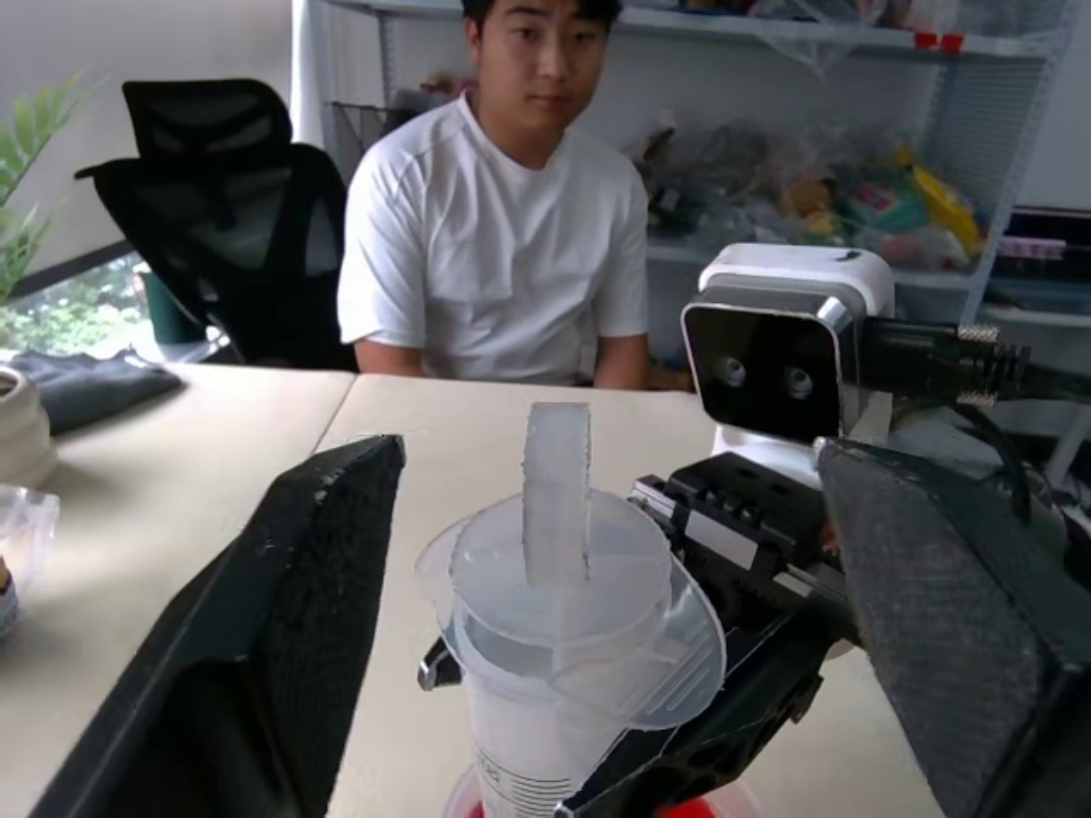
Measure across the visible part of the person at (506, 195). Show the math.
Physical size: about 40.2 cm
Opposite edges: (348, 195), (645, 195)
Size in the image = 645 - 348 = 297 px
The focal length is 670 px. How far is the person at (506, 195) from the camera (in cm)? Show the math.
Depth = focal length * physical size / size in the image = 670 * 40.2 / 297 = 90.7 cm
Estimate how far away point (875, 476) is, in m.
0.09
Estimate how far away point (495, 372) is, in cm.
96.5
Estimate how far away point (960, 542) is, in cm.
6.8
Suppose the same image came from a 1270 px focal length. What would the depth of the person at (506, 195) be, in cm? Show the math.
Depth = focal length * physical size / size in the image = 1270 * 40.2 / 297 = 171.9 cm
